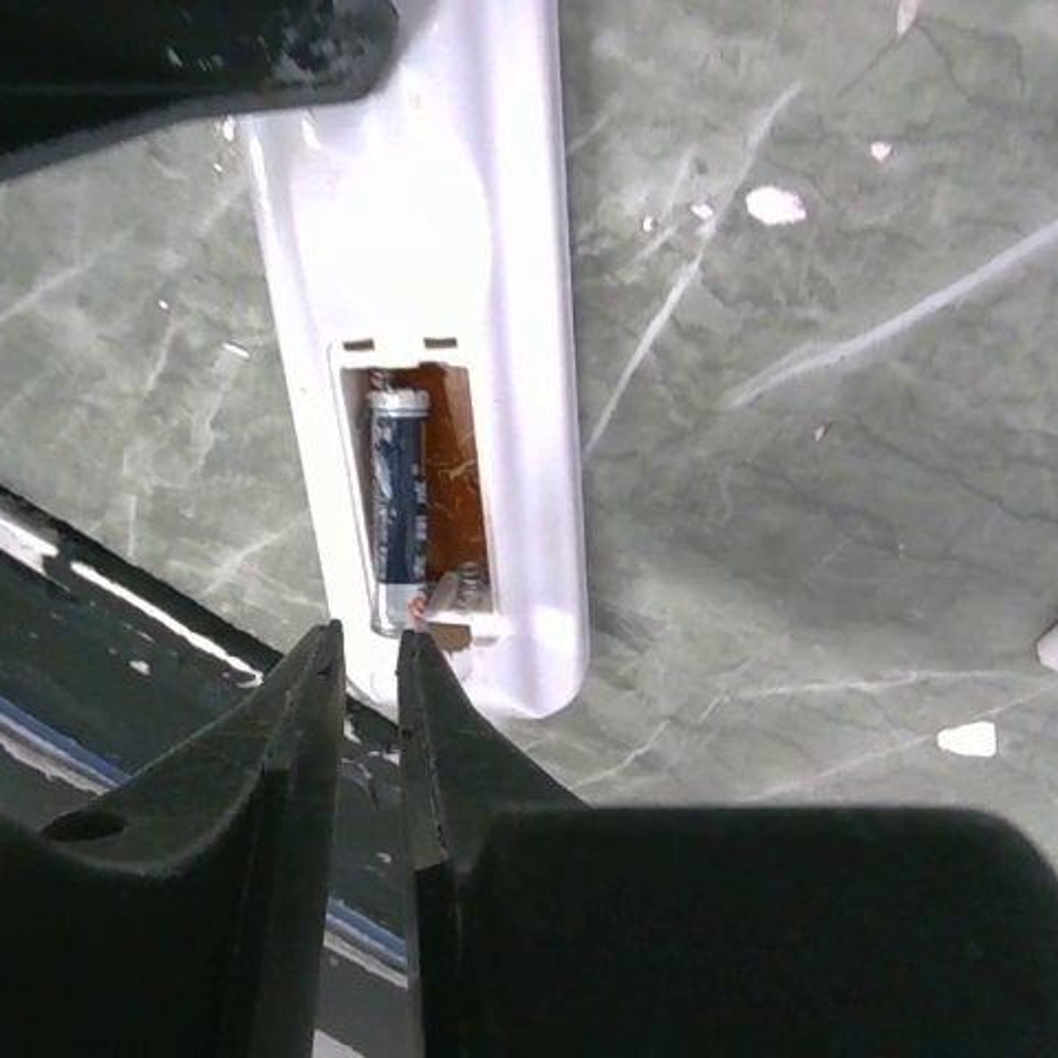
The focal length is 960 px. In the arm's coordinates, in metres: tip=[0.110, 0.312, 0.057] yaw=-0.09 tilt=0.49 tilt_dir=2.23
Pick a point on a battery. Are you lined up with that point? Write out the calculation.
Battery: pixel (397, 406)
Going straight down, the gripper lands at: (407, 584)
Gap right in the picture ≈ -0.004 m
Gap up in the picture ≈ 0.031 m
Picture right, in the arm's axes = (cos(yaw), sin(yaw)) = (cos(-0.09), sin(-0.09)) = (0.996, -0.090)
Picture up, in the arm's axes = (-sin(yaw), cos(yaw)) = (0.090, 0.996)
Move = gap right × picture right + gap up × picture up = -0.004 × (0.996, -0.090) + 0.031 × (0.090, 0.996) = (-0.001, 0.031) m
New position = tip + move = (0.110, 0.312) + (-0.001, 0.031) = (0.109, 0.343) m
Distance to move = √((-0.001)² + 0.031²) = 0.031 m
Lined up (within 0.02 m)? 0.031 ≥ 0.02, so no
